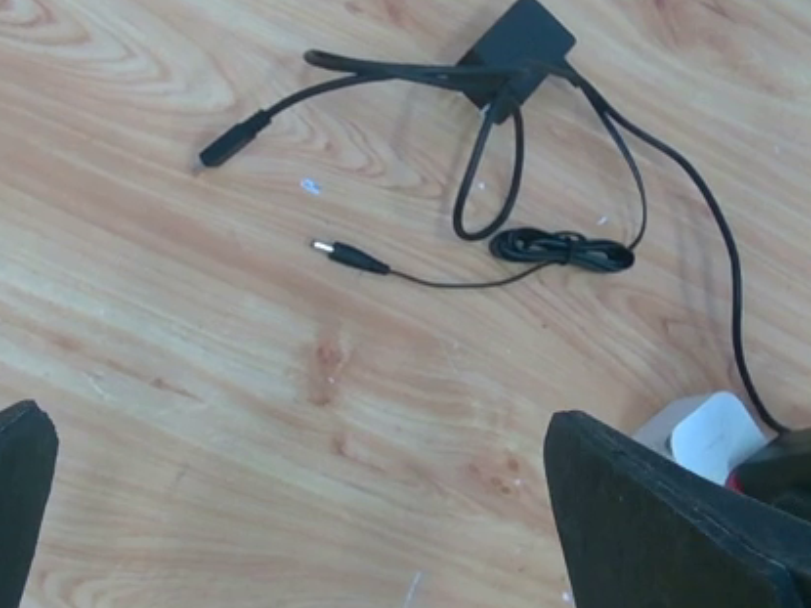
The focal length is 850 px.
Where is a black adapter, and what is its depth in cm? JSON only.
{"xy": [524, 42], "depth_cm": 38.5}
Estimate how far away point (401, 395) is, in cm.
35.4
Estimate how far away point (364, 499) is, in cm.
33.9
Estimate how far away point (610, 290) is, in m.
0.396
